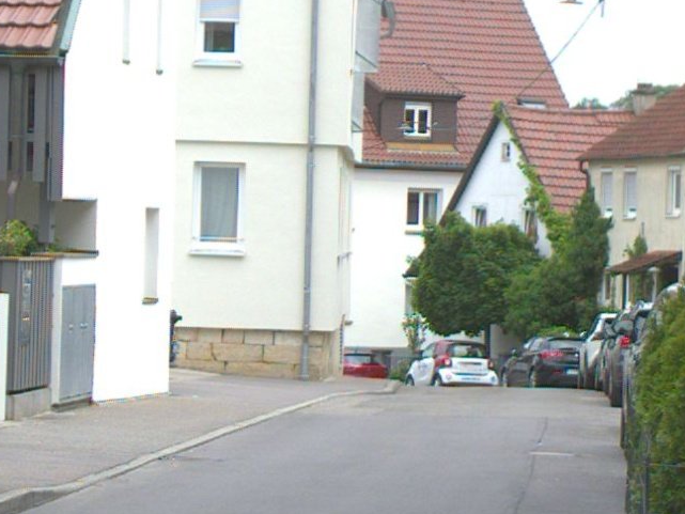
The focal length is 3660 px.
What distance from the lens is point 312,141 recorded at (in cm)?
5894

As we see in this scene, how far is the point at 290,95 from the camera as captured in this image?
58946mm

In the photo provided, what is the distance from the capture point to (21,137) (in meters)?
38.8

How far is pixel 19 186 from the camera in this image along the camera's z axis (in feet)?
135

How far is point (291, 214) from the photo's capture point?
194ft

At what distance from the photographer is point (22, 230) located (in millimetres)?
37330

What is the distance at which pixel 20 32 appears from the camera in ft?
128

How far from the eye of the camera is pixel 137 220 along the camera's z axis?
134ft

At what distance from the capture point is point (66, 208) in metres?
40.9

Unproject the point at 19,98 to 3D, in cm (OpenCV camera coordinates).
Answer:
(-342, -168, 3883)
